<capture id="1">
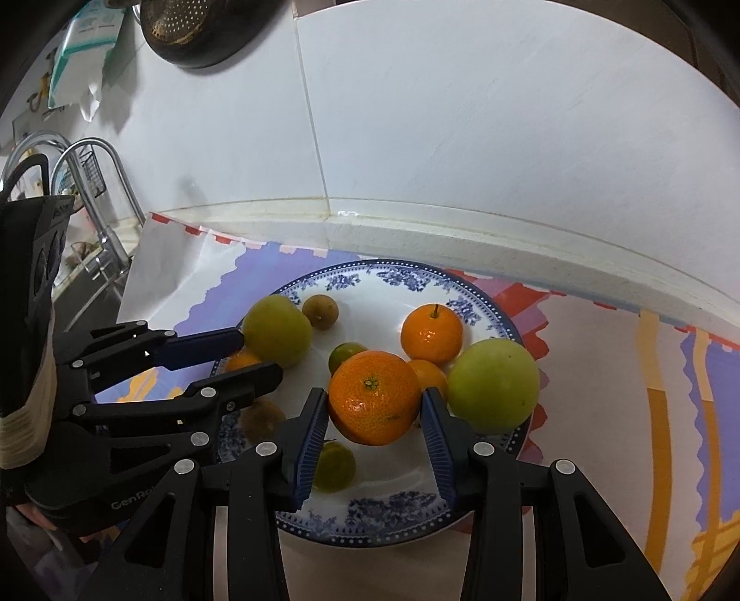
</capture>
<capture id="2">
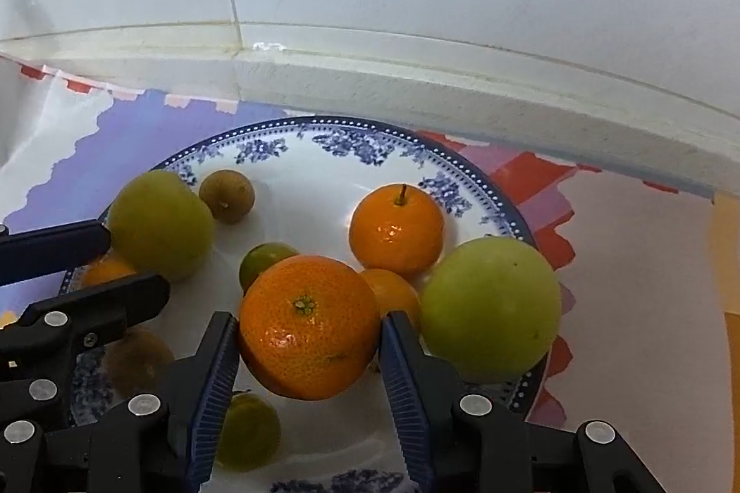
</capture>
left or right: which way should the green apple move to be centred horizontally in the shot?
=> left
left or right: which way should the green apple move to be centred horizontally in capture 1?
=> left
